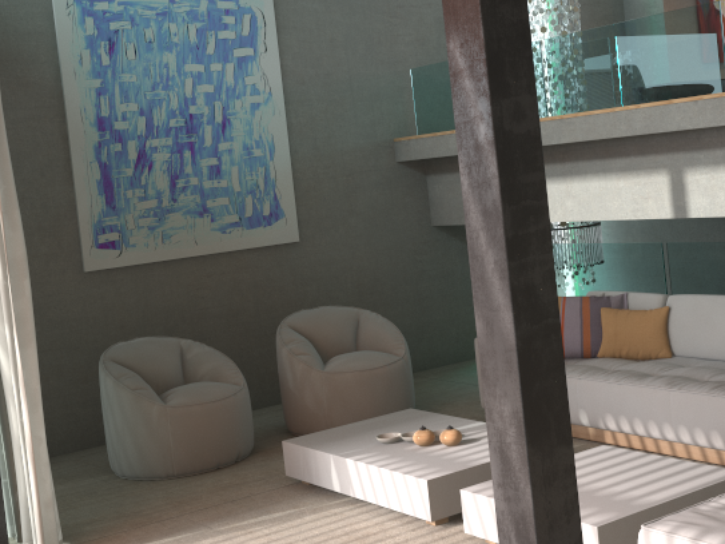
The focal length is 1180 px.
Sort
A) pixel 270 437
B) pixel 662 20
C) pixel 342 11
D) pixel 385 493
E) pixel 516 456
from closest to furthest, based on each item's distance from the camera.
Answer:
pixel 516 456, pixel 385 493, pixel 662 20, pixel 270 437, pixel 342 11

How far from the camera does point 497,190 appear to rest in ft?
7.48

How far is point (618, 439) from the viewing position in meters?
6.75

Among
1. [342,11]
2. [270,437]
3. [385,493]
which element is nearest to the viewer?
[385,493]

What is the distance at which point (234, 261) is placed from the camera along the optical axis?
906 centimetres

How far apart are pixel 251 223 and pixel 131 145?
1.11 meters

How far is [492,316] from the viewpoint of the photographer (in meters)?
2.35

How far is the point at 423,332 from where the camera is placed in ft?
32.8

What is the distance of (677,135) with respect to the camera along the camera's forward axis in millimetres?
7558

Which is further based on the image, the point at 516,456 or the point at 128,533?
the point at 128,533

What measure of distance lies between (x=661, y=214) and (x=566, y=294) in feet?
5.93

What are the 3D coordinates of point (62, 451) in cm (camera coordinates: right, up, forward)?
(-207, -123, 840)

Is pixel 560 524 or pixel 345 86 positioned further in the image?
pixel 345 86

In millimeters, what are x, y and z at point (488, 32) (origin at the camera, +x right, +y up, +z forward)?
(243, 463, 2251)

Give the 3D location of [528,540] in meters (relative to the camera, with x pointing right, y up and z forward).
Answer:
(0.33, -0.53, 2.35)

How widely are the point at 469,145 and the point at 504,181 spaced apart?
0.37ft

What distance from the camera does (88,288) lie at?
847cm

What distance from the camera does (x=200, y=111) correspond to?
8861 millimetres

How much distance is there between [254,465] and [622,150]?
323 centimetres

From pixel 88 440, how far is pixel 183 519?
2298mm

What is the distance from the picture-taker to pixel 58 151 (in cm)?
833

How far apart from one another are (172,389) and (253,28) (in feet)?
9.97
